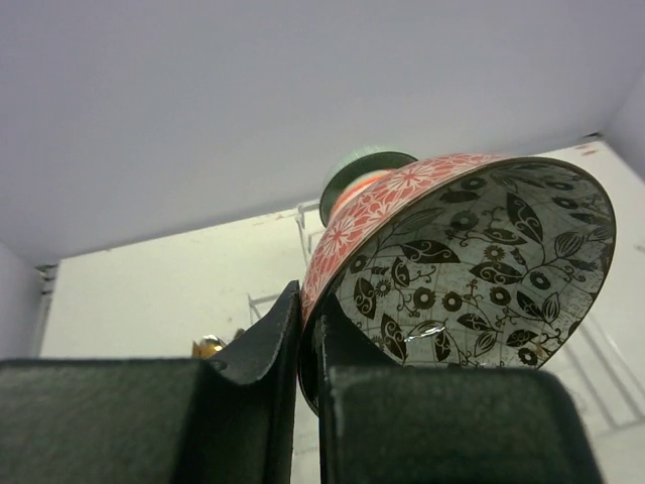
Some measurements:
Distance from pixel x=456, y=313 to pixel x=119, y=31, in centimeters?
Looks like 52.0 centimeters.
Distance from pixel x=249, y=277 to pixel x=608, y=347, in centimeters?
Looks like 56.2 centimeters.
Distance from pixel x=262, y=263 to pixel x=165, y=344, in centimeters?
Looks like 20.3 centimeters.
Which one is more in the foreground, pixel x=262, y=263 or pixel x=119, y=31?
The closer one is pixel x=119, y=31.
